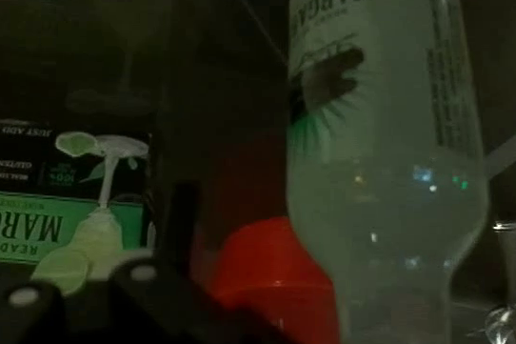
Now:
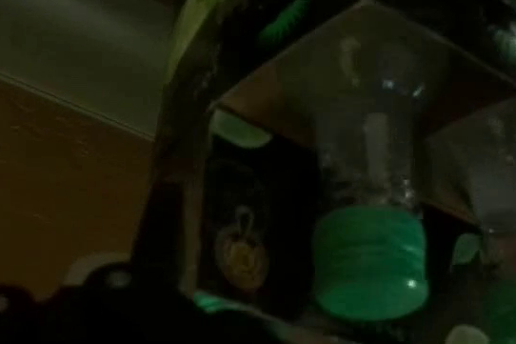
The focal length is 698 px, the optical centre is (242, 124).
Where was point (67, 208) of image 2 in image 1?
out of view
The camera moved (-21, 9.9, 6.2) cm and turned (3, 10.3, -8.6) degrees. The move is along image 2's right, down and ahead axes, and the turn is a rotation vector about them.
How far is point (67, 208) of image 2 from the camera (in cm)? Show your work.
Match in image 1: out of view, so can't triangulate
Depth ≈ 38.7 cm
